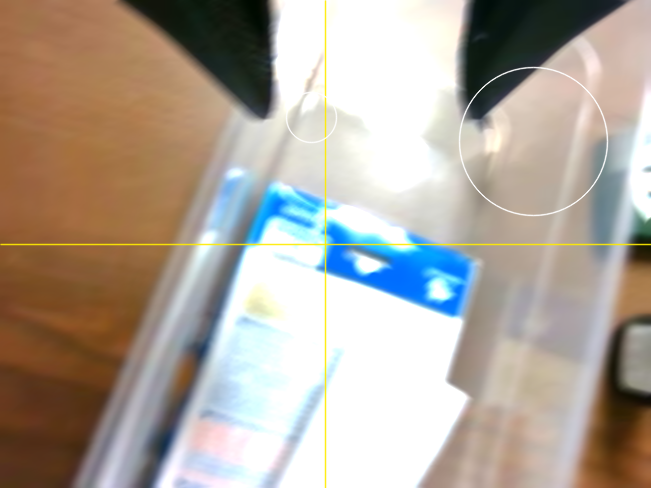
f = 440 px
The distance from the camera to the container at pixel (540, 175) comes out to 25 cm.
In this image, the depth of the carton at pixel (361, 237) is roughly 19 cm.
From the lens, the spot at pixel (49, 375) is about 20 cm away.
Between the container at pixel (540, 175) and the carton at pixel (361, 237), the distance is 13 cm.
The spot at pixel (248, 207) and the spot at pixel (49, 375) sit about 11 cm from each other.
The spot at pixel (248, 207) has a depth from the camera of 22 cm.
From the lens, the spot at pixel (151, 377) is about 21 cm away.
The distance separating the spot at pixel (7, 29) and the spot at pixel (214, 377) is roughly 19 cm.
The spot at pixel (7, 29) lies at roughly 22 cm from the camera.
